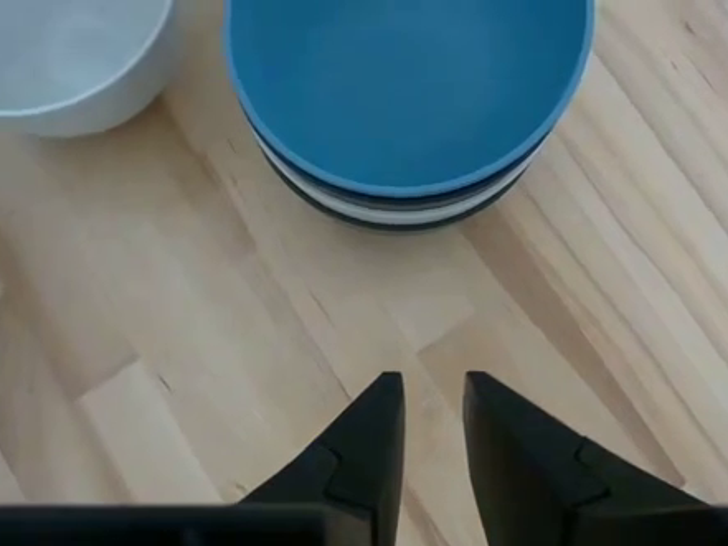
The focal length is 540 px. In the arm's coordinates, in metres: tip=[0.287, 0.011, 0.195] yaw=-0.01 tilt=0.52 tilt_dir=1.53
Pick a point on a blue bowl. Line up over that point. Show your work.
Blue bowl: at (408, 83)
Where the gripper would land: (403, 390)
Offset right in the picture ≈ -0.001 m
Offset up in the picture ≈ 0.151 m
Picture right, in the arm's axes = (cos(yaw), sin(yaw)) = (cos(-0.01), sin(-0.01)) = (1.000, -0.010)
Picture up, in the arm's axes = (-sin(yaw), cos(yaw)) = (0.010, 1.000)
Move = offset right × picture right + offset up × picture up = -0.001 × (1.000, -0.010) + 0.151 × (0.010, 1.000) = (0.001, 0.151) m
Goal = tip + move = (0.287, 0.011) + (0.001, 0.151) = (0.288, 0.162) m
Length of the move = √(0.001² + 0.151²) = 0.151 m
Already lined up (within 0.02 m)? 0.151 ≥ 0.02, so no
